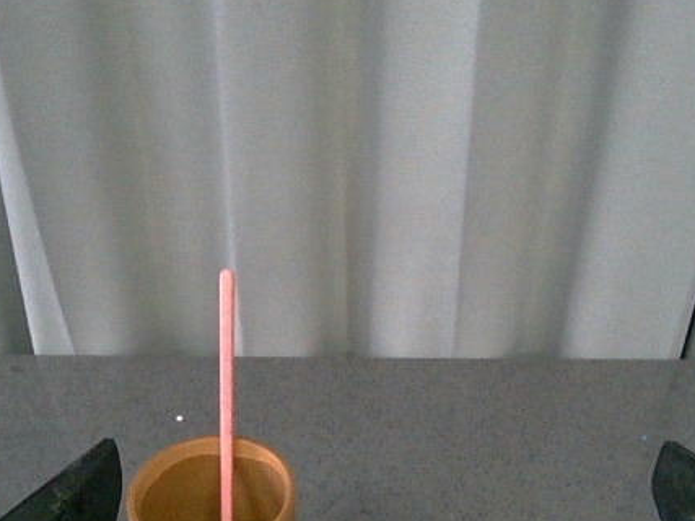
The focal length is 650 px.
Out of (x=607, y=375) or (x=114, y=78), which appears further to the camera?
(x=607, y=375)

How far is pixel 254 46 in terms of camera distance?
0.508 m

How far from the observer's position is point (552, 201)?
598 millimetres

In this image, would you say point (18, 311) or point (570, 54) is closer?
point (570, 54)

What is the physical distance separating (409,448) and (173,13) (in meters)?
0.399

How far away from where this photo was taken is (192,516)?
34.1 centimetres

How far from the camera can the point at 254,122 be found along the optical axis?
532 mm

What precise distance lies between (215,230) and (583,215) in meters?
0.340

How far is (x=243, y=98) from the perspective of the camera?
52.2 centimetres

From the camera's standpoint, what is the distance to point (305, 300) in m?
0.621

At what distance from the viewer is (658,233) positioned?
597 mm

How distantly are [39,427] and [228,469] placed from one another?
0.296m

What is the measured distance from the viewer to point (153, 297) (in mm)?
645

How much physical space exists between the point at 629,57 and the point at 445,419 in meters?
0.330

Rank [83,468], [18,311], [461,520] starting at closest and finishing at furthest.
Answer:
[83,468]
[461,520]
[18,311]

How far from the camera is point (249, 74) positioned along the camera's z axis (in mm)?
515

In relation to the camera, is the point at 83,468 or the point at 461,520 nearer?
the point at 83,468

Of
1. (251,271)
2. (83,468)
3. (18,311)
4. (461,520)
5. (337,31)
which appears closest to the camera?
(83,468)

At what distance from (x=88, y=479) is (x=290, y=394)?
0.507 meters

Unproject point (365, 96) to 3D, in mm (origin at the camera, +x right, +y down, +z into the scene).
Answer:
(14, -135, 553)

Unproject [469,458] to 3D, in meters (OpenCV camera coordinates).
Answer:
(0.097, 0.158, 0.509)

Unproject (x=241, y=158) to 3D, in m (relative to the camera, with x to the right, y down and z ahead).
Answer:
(-0.088, -0.084, 0.544)

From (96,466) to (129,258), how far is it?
21.75 inches
